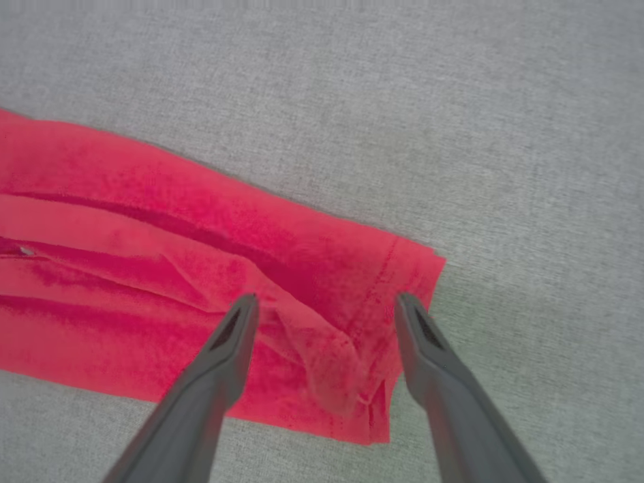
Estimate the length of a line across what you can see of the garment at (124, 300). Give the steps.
True span ≈ 12.4 cm
Opposite edges: (99, 391), (167, 152)
Span in pixels = √((167 - 99)² + (391 - 152)²) = 248 px
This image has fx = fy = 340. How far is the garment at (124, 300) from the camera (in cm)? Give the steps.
Distance from the camera = focal length · true span / span in pixels = 340 · 12.4 / 248 = 17.0 cm
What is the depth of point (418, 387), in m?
0.081
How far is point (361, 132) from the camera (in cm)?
18.1
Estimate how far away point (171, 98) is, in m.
0.194
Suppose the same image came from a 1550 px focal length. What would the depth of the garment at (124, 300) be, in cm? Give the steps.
Distance from the camera = focal length · true span / span in pixels = 1550 · 12.4 / 248 = 77.5 cm
